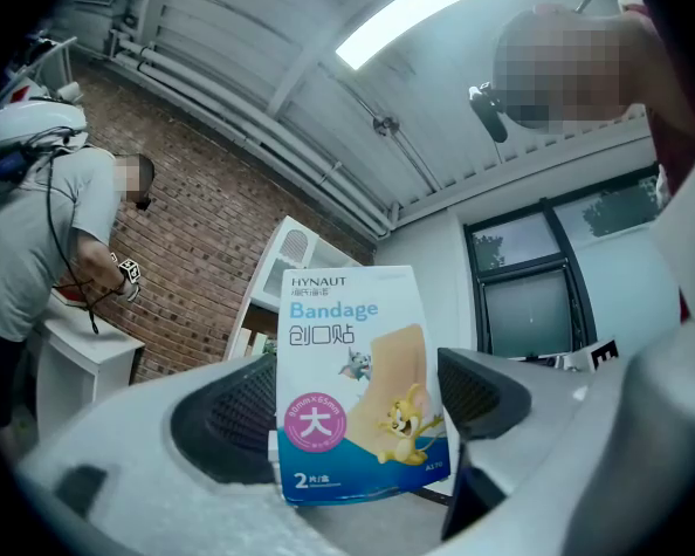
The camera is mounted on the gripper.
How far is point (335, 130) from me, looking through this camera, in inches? That's 56.6 inches.
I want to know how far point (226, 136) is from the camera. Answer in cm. Looks like 124.9 centimeters.
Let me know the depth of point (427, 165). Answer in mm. Looks like 1571 millimeters.
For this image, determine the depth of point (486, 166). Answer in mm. Point (486, 166) sits about 1361 millimeters away.
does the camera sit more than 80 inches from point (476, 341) no
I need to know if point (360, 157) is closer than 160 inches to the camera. yes
